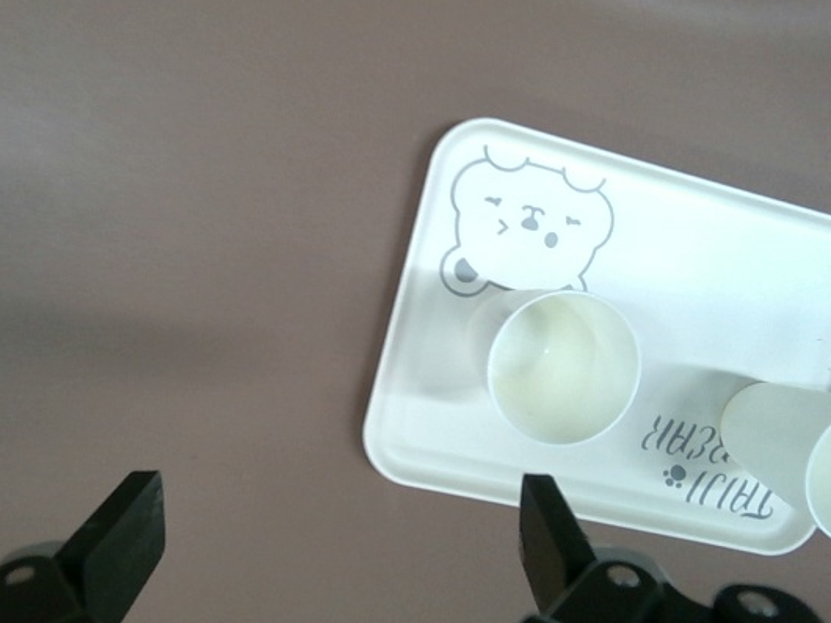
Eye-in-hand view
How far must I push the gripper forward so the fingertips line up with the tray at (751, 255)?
8.9 inches
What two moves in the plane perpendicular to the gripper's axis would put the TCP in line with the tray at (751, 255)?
9.7 inches to the right, then 2.2 inches up
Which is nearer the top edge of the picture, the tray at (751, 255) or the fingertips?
the tray at (751, 255)
